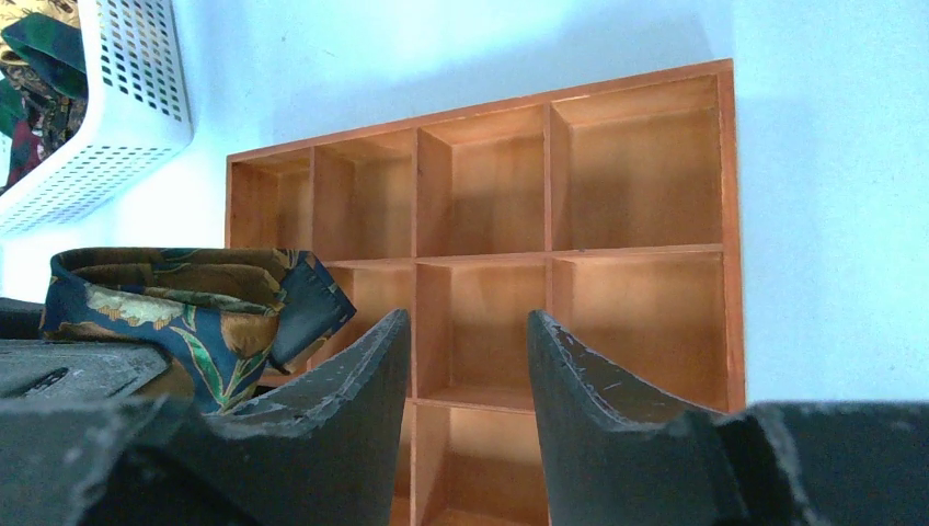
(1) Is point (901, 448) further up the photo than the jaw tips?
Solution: no
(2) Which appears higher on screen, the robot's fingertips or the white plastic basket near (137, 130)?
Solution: the white plastic basket near (137, 130)
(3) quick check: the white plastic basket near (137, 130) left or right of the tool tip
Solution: left
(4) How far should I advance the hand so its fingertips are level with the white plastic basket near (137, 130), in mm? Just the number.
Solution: 257
